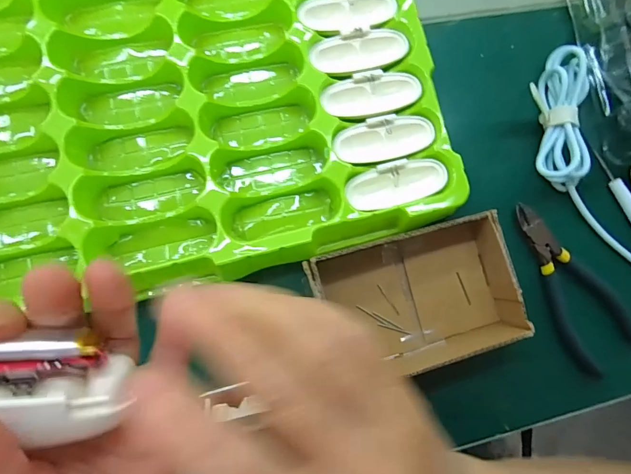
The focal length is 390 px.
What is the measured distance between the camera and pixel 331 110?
25.5cm

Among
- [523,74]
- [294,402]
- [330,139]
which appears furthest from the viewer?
[523,74]

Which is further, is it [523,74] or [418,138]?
[523,74]

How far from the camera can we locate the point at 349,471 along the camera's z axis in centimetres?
11.6

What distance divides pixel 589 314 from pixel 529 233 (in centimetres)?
7.0

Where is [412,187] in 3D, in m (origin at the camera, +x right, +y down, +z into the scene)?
(0.065, -0.033, 0.252)

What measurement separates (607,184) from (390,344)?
0.669 feet

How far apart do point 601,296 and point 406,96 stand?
19.7 centimetres

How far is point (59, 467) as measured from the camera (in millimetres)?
154

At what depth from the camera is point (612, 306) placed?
0.26 m

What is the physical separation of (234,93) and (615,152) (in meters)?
0.28

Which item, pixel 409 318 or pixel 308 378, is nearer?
pixel 308 378

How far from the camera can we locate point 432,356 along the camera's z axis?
0.25m

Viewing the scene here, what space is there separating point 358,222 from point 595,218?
18.1 centimetres

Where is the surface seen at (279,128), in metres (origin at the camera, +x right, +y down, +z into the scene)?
(-0.024, -0.074, 0.264)

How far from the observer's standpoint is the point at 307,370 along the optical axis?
12.0 cm

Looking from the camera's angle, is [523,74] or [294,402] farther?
[523,74]

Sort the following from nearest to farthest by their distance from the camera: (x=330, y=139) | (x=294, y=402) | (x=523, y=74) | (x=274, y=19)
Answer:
(x=294, y=402)
(x=330, y=139)
(x=274, y=19)
(x=523, y=74)

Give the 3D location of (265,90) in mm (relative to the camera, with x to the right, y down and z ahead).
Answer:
(-33, -100, 263)

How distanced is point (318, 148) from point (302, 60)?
2.33 inches

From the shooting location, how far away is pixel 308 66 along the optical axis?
0.801ft

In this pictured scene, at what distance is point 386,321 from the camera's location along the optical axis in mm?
254

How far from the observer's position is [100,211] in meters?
0.25
